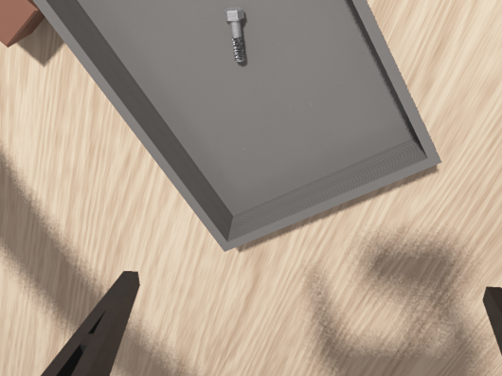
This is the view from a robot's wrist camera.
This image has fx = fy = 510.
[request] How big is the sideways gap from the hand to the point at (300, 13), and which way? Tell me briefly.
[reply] Looks like 0.003 metres to the left.
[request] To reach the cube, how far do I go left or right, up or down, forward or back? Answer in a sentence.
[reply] Move the gripper 0.199 metres to the left, 0.017 metres up and 0.236 metres forward.
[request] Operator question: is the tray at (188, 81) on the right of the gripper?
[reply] No.
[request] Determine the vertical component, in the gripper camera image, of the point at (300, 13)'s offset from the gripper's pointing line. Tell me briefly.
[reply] Nudge it 0.006 metres up.
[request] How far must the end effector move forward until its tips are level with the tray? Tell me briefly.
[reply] Roughly 0.270 metres.
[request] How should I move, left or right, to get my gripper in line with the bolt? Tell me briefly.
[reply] The answer is left.
